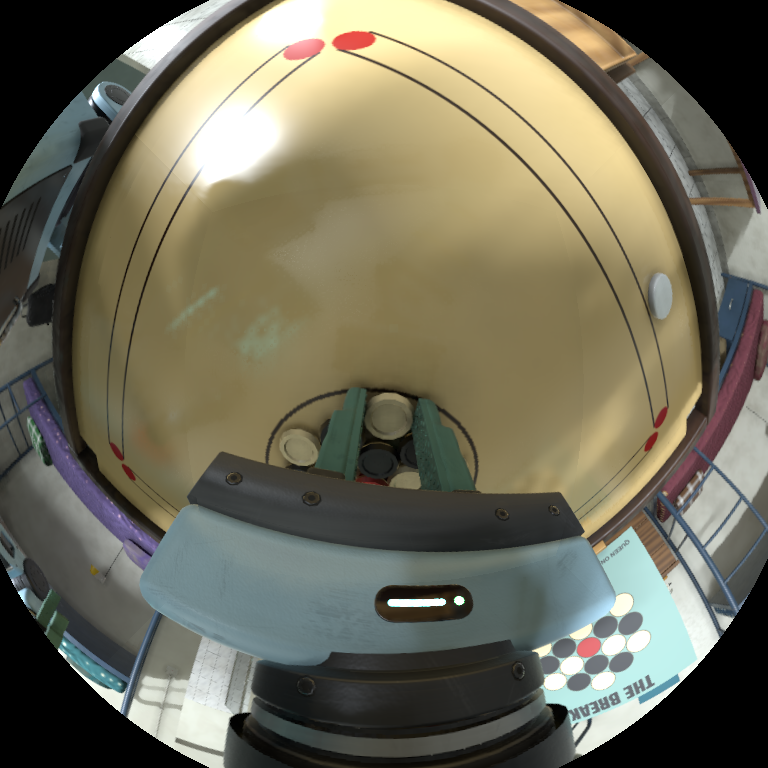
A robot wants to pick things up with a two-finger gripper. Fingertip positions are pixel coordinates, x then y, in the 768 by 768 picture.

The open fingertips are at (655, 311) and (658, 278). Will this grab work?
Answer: No

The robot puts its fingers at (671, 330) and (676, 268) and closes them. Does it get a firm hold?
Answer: No

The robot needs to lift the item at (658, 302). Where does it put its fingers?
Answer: [[653, 329], [658, 260]]

